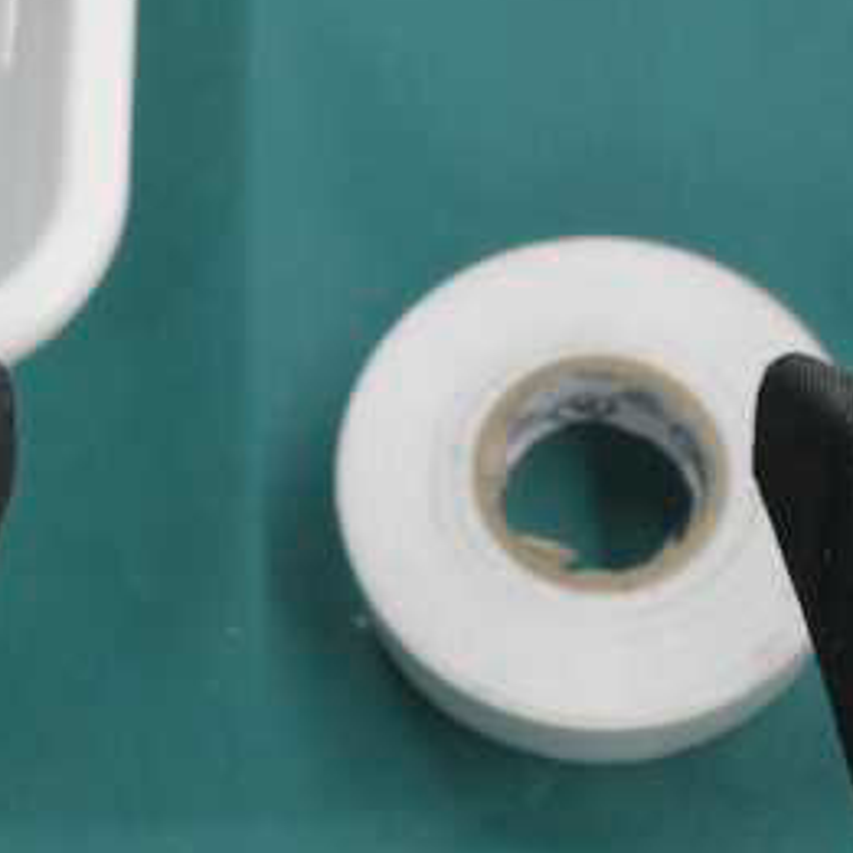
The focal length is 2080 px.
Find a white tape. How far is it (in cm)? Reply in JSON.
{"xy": [635, 338], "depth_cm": 30.7}
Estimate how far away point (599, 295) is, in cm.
31.1
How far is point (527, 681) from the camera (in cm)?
28.6
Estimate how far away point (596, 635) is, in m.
0.29
